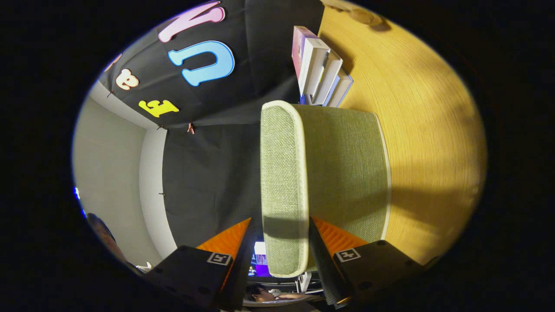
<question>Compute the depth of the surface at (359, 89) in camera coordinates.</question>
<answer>20.6 cm.</answer>
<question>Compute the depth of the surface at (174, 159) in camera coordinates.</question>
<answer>115.6 cm.</answer>
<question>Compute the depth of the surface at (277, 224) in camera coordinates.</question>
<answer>13.2 cm.</answer>
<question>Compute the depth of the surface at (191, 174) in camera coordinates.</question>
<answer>112.0 cm.</answer>
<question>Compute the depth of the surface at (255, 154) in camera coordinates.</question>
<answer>106.7 cm.</answer>
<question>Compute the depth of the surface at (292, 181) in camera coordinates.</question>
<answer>13.2 cm.</answer>
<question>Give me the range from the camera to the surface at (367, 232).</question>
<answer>15.0 cm.</answer>
